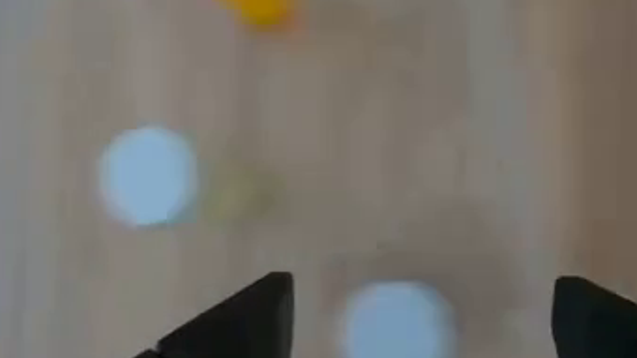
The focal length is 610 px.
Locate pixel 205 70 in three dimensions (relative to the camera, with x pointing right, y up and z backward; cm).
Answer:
(-4.1, 4.0, -23.0)

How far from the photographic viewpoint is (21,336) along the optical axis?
0.237 metres

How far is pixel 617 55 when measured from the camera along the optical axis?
0.658 feet

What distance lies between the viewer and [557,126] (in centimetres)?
20.1

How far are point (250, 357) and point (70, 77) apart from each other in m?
0.191

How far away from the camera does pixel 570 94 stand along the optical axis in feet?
0.661

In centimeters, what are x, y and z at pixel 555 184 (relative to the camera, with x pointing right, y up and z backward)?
(8.1, -0.2, -19.9)

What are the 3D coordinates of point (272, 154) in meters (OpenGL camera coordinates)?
(-0.016, 0.009, -0.222)

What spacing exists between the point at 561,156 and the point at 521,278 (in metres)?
0.044

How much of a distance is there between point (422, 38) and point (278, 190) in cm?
7.4

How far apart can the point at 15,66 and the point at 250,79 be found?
9.3 cm

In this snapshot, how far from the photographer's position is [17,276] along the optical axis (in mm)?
240

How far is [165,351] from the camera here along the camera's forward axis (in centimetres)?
7.6

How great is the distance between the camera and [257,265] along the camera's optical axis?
0.219 m

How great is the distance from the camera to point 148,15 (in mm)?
237

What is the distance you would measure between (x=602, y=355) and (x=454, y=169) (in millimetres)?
127

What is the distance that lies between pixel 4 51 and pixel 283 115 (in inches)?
4.47

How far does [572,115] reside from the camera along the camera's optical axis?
0.201m
